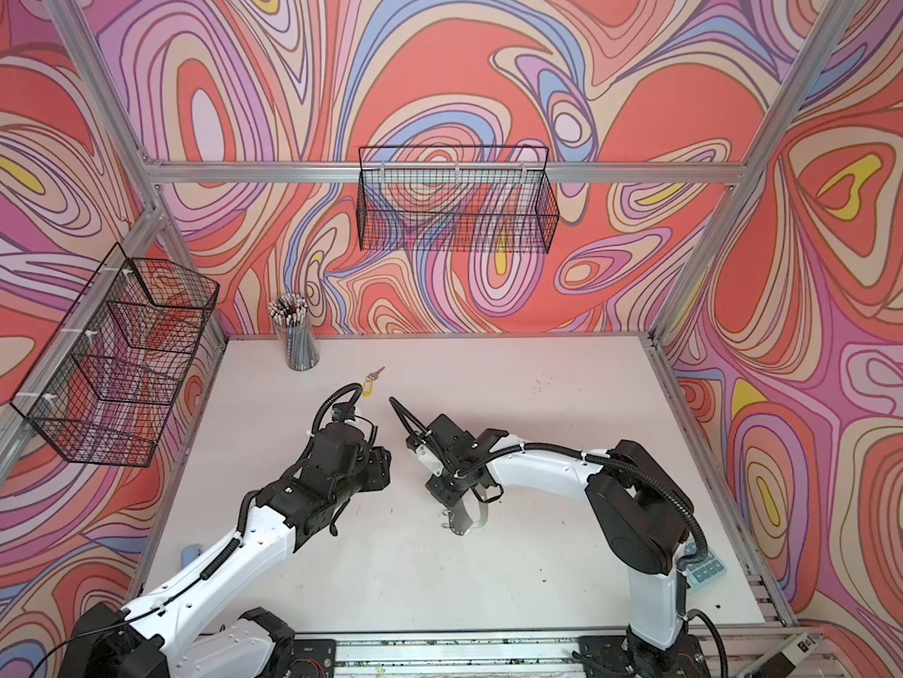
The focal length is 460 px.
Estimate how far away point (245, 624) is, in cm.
63.5
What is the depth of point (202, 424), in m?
1.06
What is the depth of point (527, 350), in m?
1.23
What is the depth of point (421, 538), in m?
0.89
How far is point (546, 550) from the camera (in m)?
0.88
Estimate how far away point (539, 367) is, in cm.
117.5
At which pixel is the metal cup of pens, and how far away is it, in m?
(291, 314), 1.036 m
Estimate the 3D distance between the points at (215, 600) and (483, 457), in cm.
38.0
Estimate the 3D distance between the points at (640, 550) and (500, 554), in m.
0.40
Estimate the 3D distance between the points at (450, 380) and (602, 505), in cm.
67.2
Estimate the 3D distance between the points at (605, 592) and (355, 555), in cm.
46.3
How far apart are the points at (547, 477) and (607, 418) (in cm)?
58.5
